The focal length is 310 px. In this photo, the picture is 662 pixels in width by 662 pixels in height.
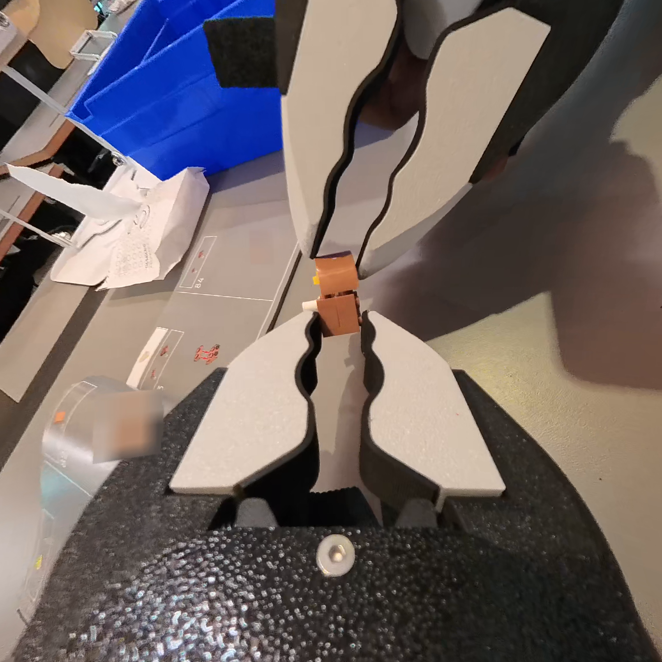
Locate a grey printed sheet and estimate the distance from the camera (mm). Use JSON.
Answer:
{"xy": [226, 291], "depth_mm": 255}

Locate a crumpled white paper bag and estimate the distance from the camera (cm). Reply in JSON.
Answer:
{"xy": [136, 226], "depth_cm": 32.0}

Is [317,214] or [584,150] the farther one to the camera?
[584,150]

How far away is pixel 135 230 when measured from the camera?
0.323 meters

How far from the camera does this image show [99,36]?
146.2 cm

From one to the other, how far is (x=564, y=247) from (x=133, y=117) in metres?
0.358

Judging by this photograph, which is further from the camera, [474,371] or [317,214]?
[474,371]

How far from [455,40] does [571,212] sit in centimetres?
11.1

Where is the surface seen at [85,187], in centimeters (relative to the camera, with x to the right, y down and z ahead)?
(-24.5, -14.2, 32.9)

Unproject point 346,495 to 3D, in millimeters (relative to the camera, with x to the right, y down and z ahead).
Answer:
(8, 81, 150)

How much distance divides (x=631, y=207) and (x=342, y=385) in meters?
0.165

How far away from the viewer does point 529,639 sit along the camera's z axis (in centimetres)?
3.8

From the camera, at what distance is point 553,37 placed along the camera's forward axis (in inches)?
3.46

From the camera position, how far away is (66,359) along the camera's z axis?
332 millimetres

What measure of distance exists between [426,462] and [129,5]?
2646mm

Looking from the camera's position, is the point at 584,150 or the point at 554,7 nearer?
the point at 554,7

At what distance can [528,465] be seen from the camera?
0.064m

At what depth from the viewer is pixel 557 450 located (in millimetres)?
121

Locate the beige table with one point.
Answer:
(574, 473)

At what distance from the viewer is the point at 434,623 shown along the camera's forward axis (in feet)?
0.132
